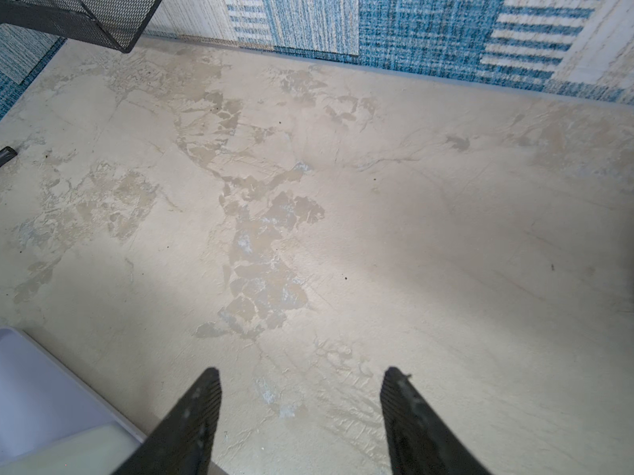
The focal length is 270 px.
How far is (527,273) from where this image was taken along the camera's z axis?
0.752 ft

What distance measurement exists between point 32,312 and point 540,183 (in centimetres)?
55.8

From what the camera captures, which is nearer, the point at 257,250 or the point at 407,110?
the point at 257,250

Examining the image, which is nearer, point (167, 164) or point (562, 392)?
point (562, 392)

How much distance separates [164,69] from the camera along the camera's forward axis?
15.97 inches

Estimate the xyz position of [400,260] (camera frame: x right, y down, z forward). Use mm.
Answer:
(75, 20, 249)

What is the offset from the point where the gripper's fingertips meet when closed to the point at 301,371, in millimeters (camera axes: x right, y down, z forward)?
(-7, 59, 138)

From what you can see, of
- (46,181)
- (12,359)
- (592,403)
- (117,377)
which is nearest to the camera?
(592,403)

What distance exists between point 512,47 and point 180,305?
421mm

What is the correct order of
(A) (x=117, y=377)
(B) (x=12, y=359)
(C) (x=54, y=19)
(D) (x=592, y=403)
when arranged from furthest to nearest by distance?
(C) (x=54, y=19), (B) (x=12, y=359), (A) (x=117, y=377), (D) (x=592, y=403)

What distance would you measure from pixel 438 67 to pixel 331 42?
0.138 meters

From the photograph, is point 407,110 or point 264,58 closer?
point 407,110

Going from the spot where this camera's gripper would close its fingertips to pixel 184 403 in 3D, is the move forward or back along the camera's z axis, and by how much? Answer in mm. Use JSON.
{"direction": "back", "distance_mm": 20}

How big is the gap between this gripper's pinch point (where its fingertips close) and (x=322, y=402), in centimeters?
15.0

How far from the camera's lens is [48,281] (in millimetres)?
312

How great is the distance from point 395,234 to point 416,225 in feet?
0.068

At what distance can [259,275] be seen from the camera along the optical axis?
26.7 centimetres

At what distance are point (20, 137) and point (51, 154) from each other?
10.0cm

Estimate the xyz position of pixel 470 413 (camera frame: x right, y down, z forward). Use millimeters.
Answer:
(112, 121, 205)

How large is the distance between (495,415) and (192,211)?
0.330 meters

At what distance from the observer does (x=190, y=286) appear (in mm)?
276

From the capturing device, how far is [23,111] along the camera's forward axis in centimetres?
44.6

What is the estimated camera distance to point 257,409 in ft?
0.751

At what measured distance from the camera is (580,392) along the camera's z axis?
0.656 feet

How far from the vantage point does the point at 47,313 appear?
297 mm

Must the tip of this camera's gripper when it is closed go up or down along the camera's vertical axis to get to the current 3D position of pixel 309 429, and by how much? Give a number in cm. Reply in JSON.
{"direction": "down", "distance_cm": 9.6}

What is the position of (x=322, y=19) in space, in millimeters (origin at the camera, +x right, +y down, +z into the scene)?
(6, -254, 332)
